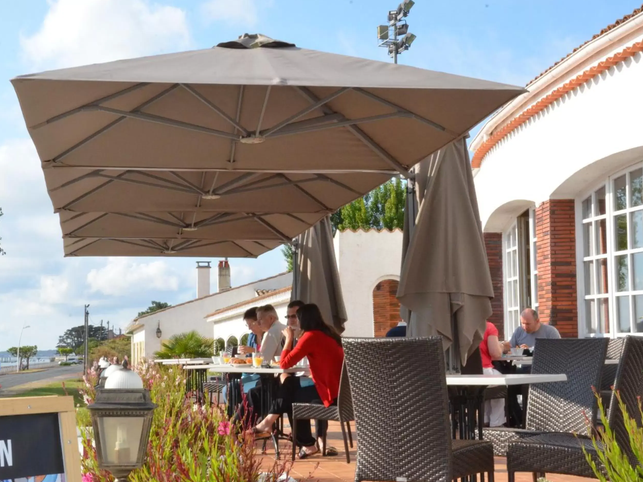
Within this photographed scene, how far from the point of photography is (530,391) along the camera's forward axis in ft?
17.2

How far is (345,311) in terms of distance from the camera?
979 centimetres

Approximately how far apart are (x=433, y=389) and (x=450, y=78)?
6.18ft

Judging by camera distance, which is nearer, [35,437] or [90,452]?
[35,437]

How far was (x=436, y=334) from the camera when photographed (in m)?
5.56

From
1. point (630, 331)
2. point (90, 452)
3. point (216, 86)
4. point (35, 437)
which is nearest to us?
point (35, 437)

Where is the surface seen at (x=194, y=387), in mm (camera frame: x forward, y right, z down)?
(8965, -1371, 1574)

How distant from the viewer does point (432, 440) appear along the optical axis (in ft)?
12.8

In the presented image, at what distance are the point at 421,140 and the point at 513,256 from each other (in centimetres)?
709

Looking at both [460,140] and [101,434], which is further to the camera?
[460,140]

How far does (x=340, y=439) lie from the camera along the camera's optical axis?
8.88 meters

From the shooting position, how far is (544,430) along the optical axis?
16.7 ft

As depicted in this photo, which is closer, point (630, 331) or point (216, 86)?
point (216, 86)

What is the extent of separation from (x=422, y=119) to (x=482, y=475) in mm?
2344

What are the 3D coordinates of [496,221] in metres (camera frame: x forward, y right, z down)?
(13.02, 2.72, -0.30)

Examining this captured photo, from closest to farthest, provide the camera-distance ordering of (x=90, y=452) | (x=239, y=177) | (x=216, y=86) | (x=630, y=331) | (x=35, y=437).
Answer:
(x=35, y=437) < (x=90, y=452) < (x=216, y=86) < (x=239, y=177) < (x=630, y=331)

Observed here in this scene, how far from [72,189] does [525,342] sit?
5467 mm

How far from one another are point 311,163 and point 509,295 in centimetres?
697

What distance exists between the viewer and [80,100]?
519 centimetres

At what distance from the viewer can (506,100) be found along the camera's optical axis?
5020 mm

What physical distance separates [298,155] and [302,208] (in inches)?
74.1

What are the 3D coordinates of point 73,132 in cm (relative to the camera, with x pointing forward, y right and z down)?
(580, -173, -76)

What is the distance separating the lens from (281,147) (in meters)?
6.46
